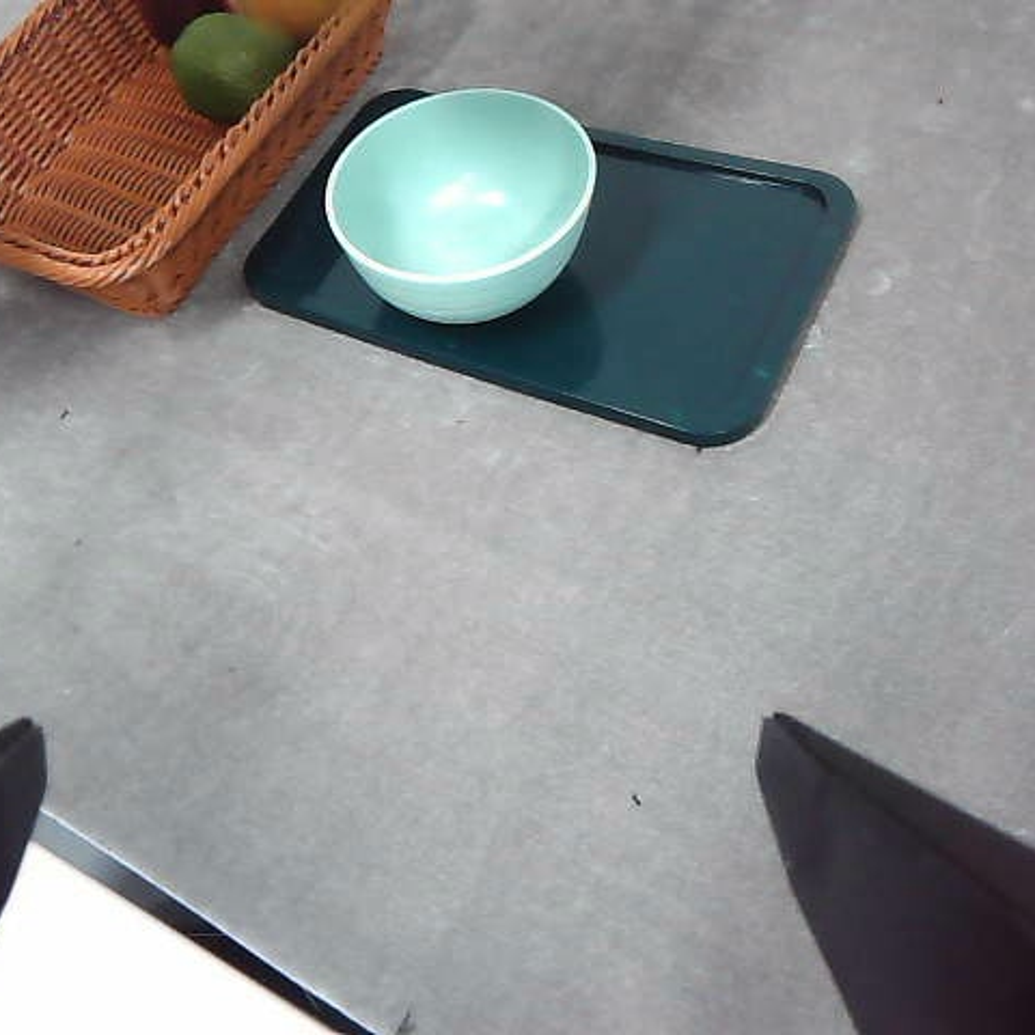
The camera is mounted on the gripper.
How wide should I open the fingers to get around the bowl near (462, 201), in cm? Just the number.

11.9

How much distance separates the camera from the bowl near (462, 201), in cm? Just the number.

48.2

